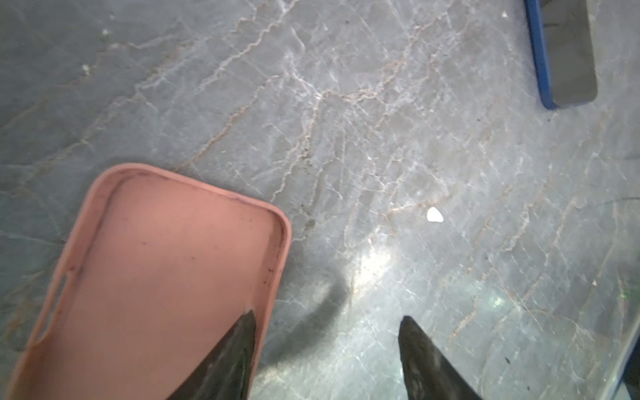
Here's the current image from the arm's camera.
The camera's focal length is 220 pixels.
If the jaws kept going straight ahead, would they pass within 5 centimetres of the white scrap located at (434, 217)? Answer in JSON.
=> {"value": false}
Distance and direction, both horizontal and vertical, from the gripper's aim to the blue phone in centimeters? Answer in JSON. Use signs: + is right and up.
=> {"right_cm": 19.7, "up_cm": 12.9}
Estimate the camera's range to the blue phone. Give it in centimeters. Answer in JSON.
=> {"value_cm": 18.7}
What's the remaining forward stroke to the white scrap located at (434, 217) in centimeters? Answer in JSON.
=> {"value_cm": 6.0}
